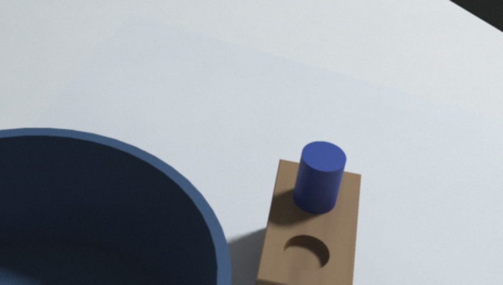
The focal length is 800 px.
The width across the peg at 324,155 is 1.6 cm.
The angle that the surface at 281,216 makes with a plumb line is 90°.
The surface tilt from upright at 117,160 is 2°.
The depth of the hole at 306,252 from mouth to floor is 0.5 cm.
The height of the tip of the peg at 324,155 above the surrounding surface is 2.2 cm.
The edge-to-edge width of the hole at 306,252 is 1.6 cm.
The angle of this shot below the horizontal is 41°.
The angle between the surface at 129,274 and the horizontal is 0°.
